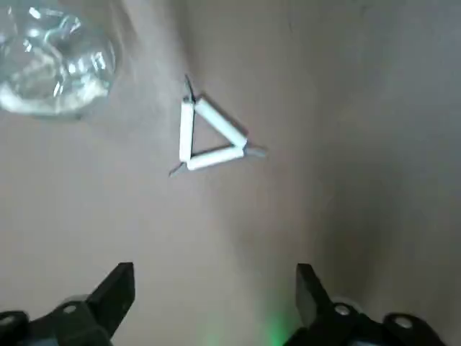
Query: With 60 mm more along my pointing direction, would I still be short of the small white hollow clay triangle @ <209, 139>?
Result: Yes.
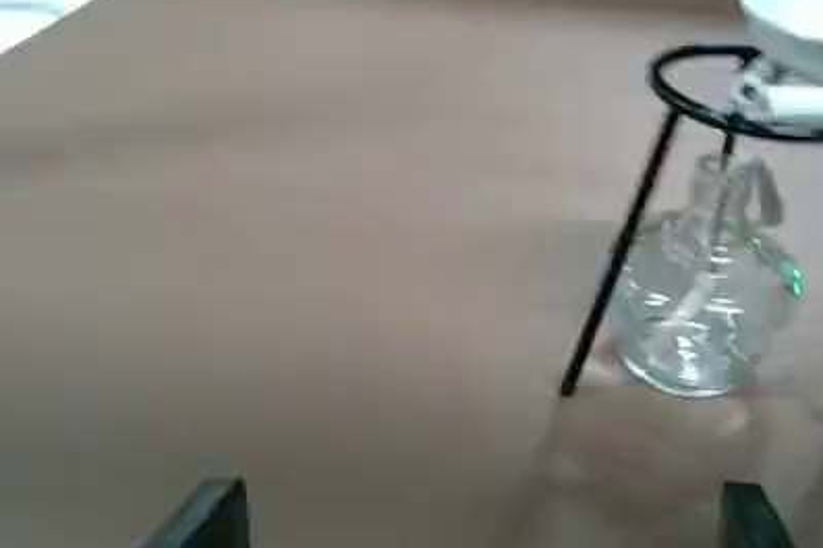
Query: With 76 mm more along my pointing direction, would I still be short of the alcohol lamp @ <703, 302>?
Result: Yes.
